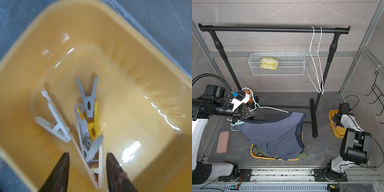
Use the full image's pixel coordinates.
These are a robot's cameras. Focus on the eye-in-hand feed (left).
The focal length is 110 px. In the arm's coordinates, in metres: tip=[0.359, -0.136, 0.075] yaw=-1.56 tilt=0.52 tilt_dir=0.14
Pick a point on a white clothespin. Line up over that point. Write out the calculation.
White clothespin: at (100, 166)
Going straight down, the gripper lands at: (92, 138)
Offset right in the image ≈ 0.012 m
Offset up in the image ≈ -0.036 m
Image right, in the arm's axes = (cos(yaw), sin(yaw)) = (cos(-1.56), sin(-1.56)) = (0.011, -1.000)
Image up, in the arm's axes = (-sin(yaw), cos(yaw)) = (1.000, 0.011)
Move = offset right × image right + offset up × image up = 0.012 × (0.011, -1.000) + (-0.036) × (1.000, 0.011) = (-0.036, -0.012) m
Goal = tip + move = (0.359, -0.136) + (-0.036, -0.012) = (0.323, -0.148) m
Length of the move = √((-0.036)² + (-0.012)²) = 0.038 m
Already lined up (within 0.02 m)? 0.038 ≥ 0.02, so no
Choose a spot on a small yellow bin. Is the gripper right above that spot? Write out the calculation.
Small yellow bin: at (124, 66)
Going straight down, the gripper lands at: (92, 138)
Offset right in the image ≈ 0.043 m
Offset up in the image ≈ 0.092 m
Image right, in the arm's axes = (cos(yaw), sin(yaw)) = (cos(-1.56), sin(-1.56)) = (0.011, -1.000)
Image up, in the arm's axes = (-sin(yaw), cos(yaw)) = (1.000, 0.011)
Move = offset right × image right + offset up × image up = 0.043 × (0.011, -1.000) + 0.092 × (1.000, 0.011) = (0.092, -0.042) m
Goal = tip + move = (0.359, -0.136) + (0.092, -0.042) = (0.451, -0.178) m
Length of the move = √(0.092² + (-0.042)²) = 0.101 m
Lined up (within 0.02 m)? 0.101 ≥ 0.02, so no
